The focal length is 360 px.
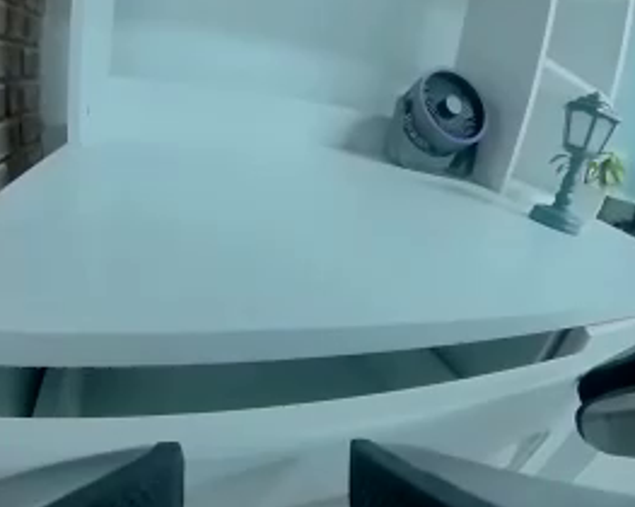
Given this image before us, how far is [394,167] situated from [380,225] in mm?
387

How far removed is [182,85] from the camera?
0.57 meters

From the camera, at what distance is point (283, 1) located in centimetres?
65.1

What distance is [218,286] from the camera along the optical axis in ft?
0.50

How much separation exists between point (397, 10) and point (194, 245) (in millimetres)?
820

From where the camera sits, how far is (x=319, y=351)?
0.470ft

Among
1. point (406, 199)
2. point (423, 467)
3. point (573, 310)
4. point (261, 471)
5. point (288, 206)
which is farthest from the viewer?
point (406, 199)

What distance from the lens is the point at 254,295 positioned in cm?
15.3

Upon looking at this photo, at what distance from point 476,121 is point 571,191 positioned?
0.790 feet

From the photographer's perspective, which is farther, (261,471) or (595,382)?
(595,382)

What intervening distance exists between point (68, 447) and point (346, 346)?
10.6 centimetres

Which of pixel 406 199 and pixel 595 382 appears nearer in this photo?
pixel 595 382

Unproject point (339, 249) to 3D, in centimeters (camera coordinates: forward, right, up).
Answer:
(22.2, 1.3, 0.2)

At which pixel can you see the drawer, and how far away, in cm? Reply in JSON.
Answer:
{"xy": [237, 428], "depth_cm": 10.0}

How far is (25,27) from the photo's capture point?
0.43m

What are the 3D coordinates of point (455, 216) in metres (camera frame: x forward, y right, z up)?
(0.386, 0.147, 0.040)

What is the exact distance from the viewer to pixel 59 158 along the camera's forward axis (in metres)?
0.30

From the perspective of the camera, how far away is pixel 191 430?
9.5 cm
